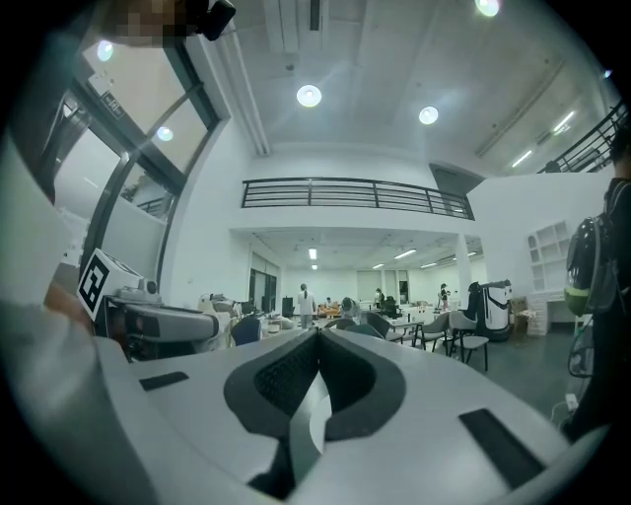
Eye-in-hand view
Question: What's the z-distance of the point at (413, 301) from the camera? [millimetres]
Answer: Its depth is about 7037 millimetres.

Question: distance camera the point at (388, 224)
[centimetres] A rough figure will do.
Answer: 328 centimetres from the camera.

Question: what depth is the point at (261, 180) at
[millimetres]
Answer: Depth: 3803 millimetres.

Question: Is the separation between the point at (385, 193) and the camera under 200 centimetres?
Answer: No.

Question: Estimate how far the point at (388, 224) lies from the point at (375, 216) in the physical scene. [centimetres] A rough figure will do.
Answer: Just about 38 centimetres.

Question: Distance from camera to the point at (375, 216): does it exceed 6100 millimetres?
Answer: No.

